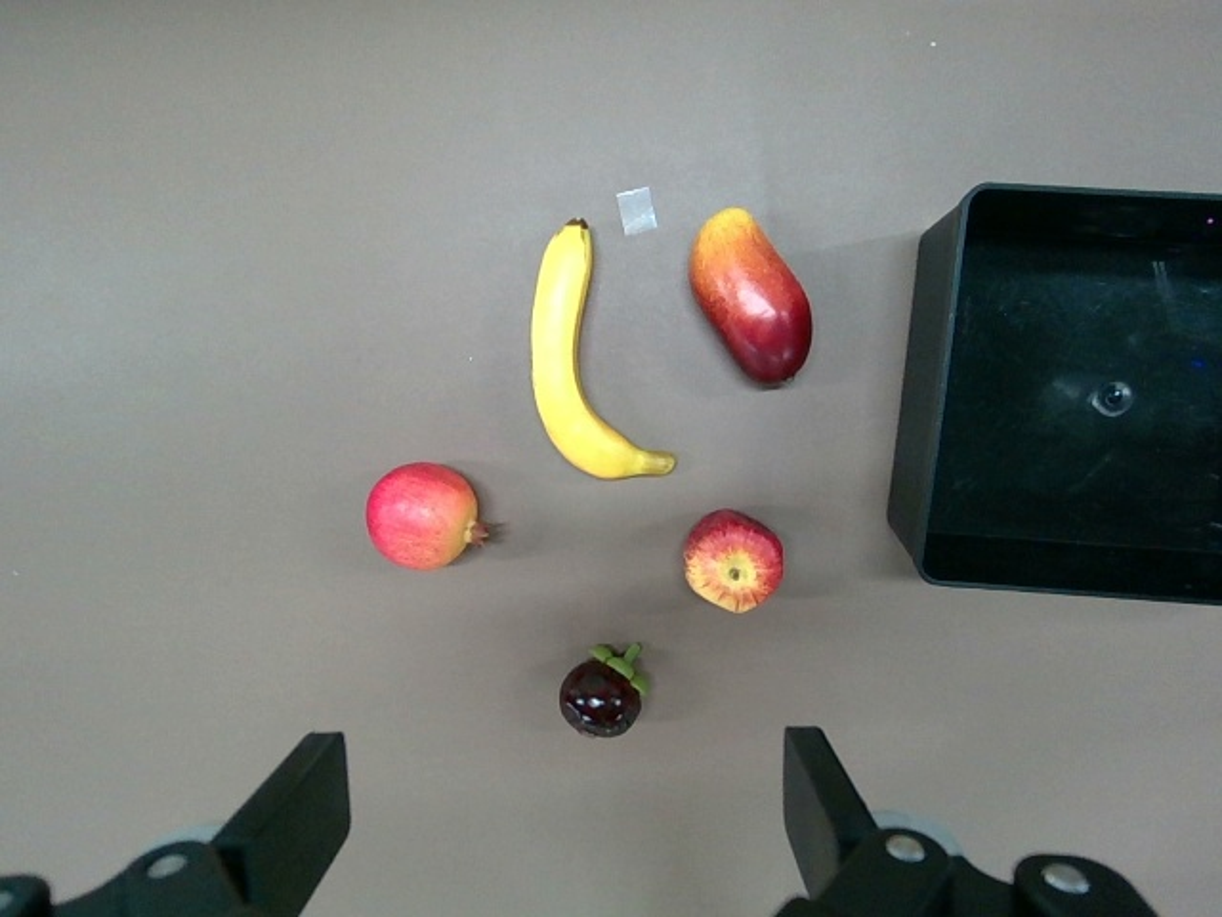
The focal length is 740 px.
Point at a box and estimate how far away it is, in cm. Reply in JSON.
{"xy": [925, 381], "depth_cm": 47.8}
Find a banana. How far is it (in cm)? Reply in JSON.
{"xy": [564, 373], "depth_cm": 52.7}
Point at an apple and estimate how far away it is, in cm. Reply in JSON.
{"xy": [734, 562], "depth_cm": 50.8}
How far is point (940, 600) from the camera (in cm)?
56.7
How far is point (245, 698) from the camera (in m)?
0.614
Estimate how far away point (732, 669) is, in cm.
58.5
